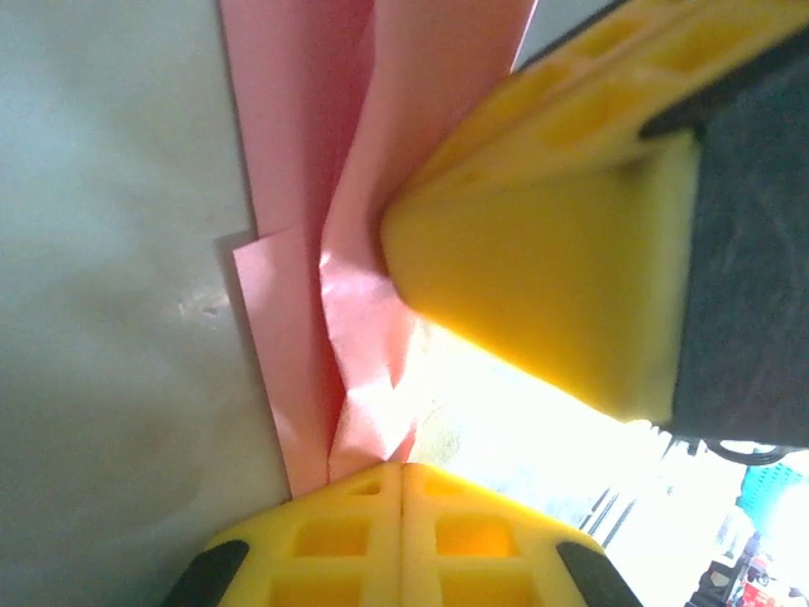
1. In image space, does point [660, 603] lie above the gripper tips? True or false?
false
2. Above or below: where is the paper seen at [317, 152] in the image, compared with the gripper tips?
above
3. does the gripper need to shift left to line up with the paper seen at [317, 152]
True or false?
true
